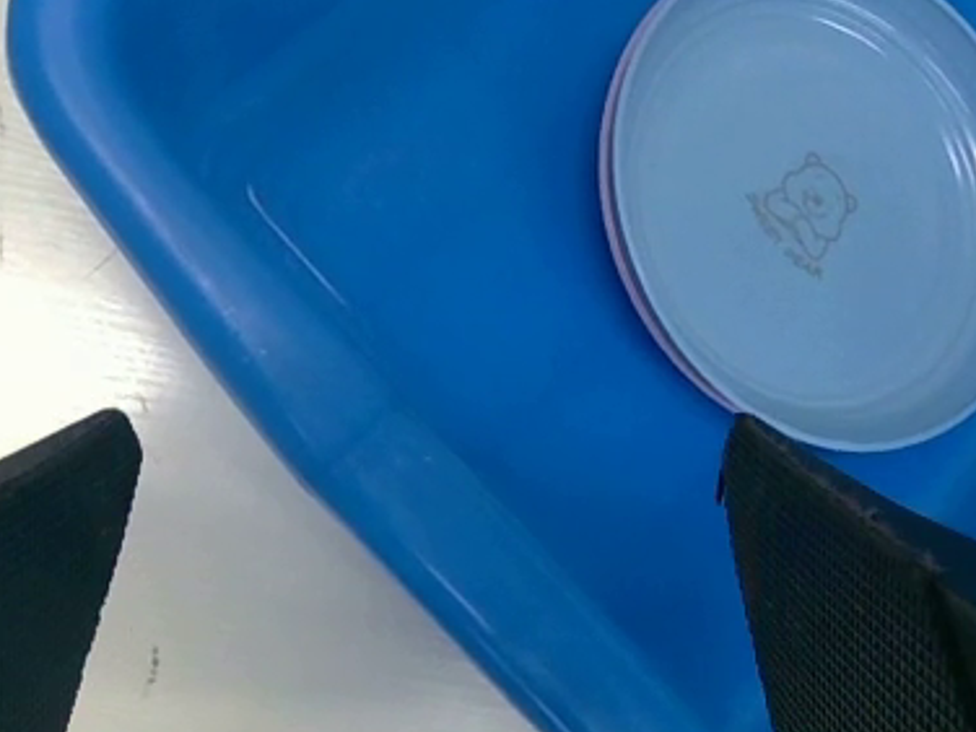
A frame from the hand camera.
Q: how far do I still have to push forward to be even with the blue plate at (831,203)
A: ~21.2 cm
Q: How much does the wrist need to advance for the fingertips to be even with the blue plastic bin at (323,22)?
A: ~23.5 cm
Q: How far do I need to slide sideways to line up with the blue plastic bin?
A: 4.7 cm to the left
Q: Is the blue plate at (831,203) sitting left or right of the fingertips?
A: Right
